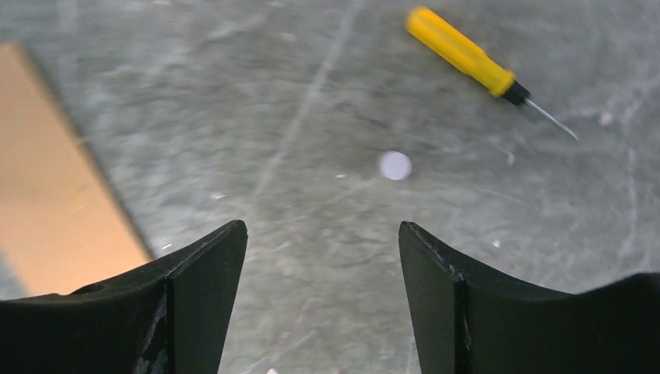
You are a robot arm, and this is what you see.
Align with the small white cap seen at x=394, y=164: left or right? Right.
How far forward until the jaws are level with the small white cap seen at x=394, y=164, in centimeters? 9.7cm.
